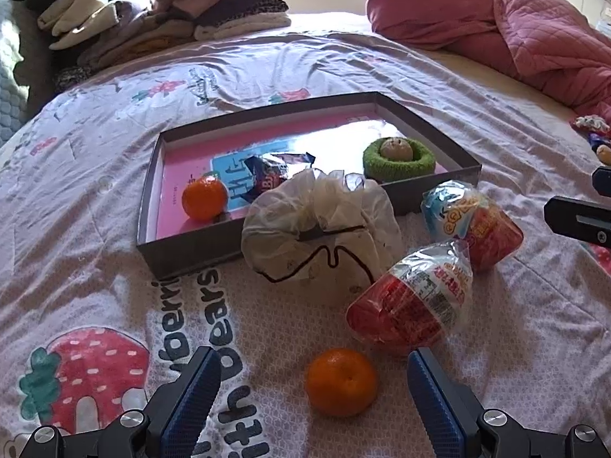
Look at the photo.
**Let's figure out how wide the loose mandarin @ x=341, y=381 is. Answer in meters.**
roughly 0.039 m

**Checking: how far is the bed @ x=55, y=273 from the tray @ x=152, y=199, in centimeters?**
Roughly 12.1 cm in a straight line.

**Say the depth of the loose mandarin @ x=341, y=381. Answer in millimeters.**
Maybe 160 mm.

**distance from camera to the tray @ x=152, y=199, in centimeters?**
It's roughly 28.2 cm from the lens.

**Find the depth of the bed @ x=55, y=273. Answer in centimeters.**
Roughly 23.8 cm from the viewpoint.

